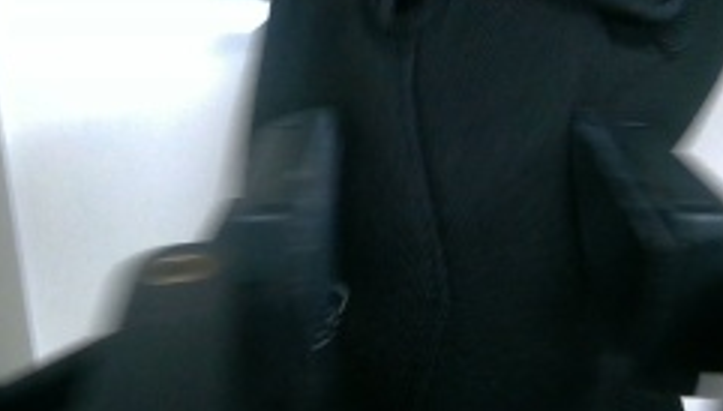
camera to the fabric at pixel (451, 175) distance pls

0.103 meters

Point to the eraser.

I can't tell, because I don't see any eraser.

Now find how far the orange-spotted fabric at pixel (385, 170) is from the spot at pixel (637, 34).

The camera can't see the orange-spotted fabric from here.

